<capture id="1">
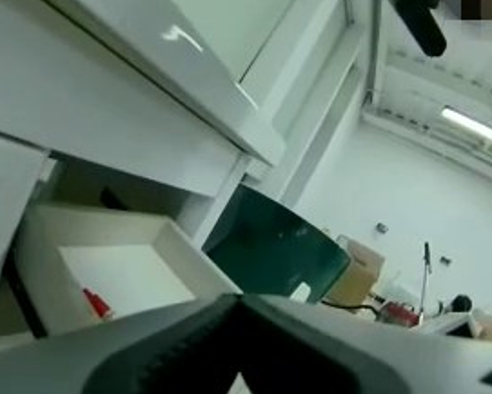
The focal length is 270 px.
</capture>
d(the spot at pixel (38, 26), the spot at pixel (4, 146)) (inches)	3.2
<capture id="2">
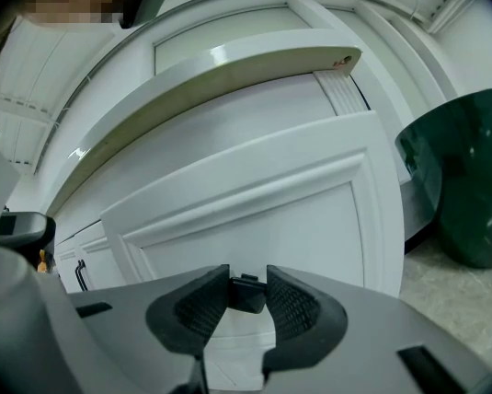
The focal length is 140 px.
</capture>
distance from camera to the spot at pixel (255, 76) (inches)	5.3
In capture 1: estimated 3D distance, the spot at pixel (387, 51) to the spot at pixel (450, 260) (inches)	119.4
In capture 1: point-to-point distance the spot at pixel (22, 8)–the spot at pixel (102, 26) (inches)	2.0
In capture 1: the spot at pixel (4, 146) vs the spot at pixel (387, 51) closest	spot at pixel (4, 146)
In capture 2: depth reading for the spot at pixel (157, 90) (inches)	4.5
